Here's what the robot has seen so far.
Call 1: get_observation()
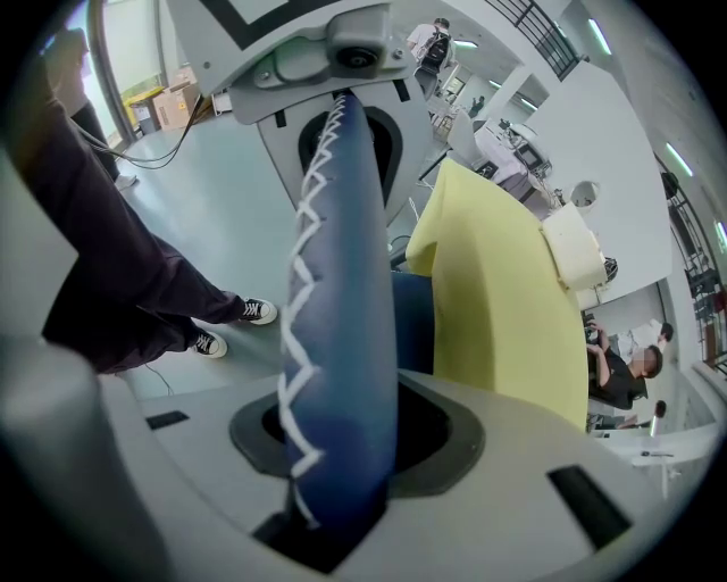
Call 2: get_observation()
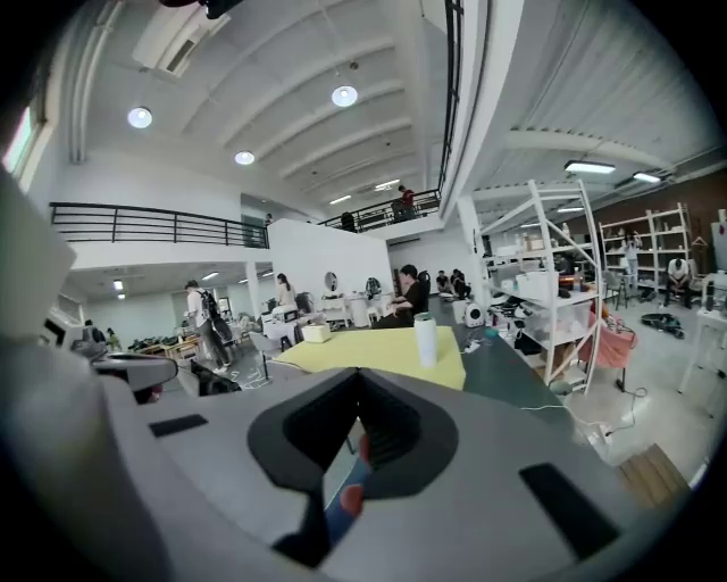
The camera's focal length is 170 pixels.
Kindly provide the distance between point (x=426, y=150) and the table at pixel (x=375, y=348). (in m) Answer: About 6.322 meters
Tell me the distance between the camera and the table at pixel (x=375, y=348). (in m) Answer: About 1.036 meters
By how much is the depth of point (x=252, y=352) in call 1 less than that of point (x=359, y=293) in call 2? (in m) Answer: 3.620 meters
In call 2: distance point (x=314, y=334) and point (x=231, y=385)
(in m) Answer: About 0.958 meters
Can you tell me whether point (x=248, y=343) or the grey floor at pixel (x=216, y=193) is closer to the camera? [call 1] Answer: Point (x=248, y=343)
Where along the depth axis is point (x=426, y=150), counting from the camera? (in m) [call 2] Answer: About 4.616 meters
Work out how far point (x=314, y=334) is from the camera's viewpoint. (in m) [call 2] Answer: About 1.282 meters
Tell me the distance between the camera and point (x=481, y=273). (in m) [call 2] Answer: About 2.711 meters
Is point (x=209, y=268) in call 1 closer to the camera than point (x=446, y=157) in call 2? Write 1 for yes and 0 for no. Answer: 1
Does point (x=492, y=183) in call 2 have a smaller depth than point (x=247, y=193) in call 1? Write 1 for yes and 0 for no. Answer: 0
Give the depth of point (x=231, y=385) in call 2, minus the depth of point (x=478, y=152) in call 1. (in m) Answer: 0.284 meters
